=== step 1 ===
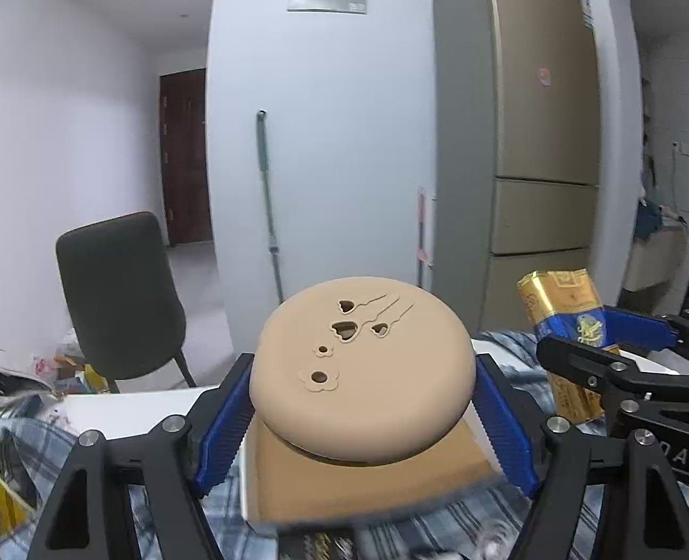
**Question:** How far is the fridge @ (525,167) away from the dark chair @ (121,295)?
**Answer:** 51.3 inches.

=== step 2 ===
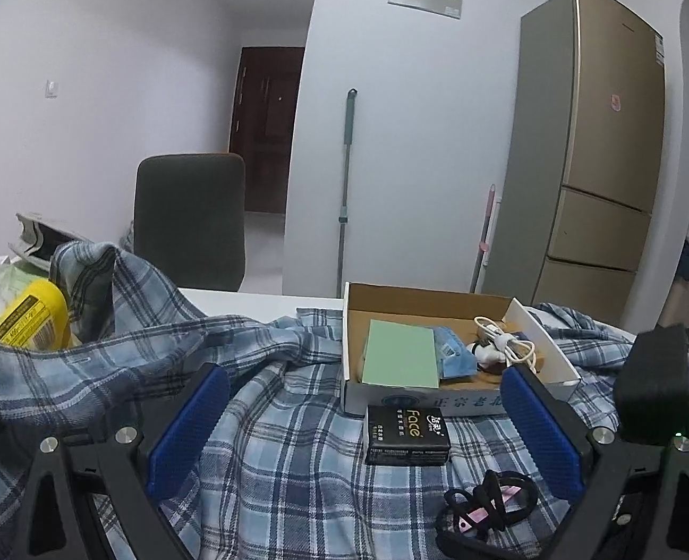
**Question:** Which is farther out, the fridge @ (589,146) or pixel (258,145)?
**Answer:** Pixel (258,145).

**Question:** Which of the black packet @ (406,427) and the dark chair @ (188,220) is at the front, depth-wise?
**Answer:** The black packet.

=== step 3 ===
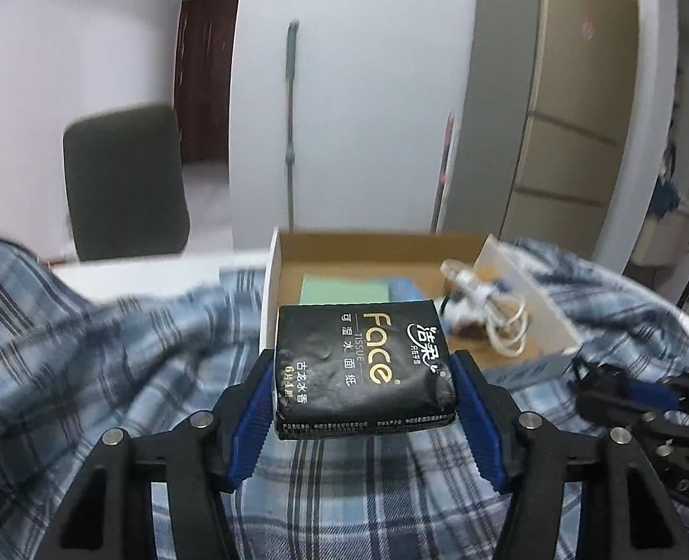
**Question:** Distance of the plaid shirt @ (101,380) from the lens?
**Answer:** 6.2 inches.

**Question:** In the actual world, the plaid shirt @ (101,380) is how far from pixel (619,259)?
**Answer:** 74.7 inches.

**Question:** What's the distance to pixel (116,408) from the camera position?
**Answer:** 6.1 inches.

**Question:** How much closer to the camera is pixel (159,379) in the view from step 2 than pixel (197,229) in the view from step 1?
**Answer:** 137.1 inches.

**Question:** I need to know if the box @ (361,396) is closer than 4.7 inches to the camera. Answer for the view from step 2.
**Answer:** Nope.

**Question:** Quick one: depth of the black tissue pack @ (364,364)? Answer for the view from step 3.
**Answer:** 4.5 inches.

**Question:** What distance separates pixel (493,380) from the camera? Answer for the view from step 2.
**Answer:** 12.6 inches.

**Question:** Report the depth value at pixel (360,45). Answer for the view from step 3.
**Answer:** 40.3 inches.

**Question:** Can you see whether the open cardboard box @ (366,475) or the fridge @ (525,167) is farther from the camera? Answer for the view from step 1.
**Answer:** The fridge.

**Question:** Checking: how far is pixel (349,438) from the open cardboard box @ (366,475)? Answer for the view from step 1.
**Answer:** 9.8 inches.

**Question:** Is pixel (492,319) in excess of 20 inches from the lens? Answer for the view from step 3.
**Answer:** Nope.

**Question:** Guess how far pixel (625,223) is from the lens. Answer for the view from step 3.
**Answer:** 43.9 inches.

